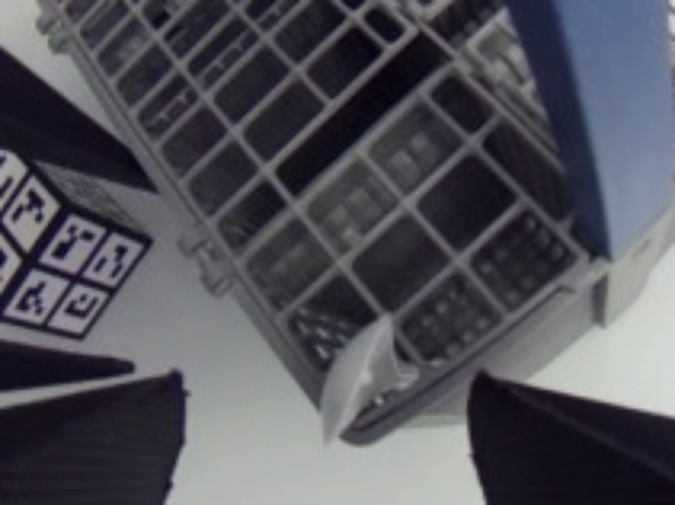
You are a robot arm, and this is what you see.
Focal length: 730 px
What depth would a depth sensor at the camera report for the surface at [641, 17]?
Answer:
I'd estimate 7.7 centimetres.
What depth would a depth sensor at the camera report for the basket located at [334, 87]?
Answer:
I'd estimate 17.3 centimetres.
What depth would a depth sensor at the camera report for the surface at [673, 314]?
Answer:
I'd estimate 24.0 centimetres.
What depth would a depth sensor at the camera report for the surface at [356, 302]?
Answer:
I'd estimate 16.3 centimetres.
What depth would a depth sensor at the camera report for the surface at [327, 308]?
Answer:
I'd estimate 16.4 centimetres.
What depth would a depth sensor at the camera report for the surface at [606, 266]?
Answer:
I'd estimate 13.9 centimetres.
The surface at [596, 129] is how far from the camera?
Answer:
9.1 centimetres.
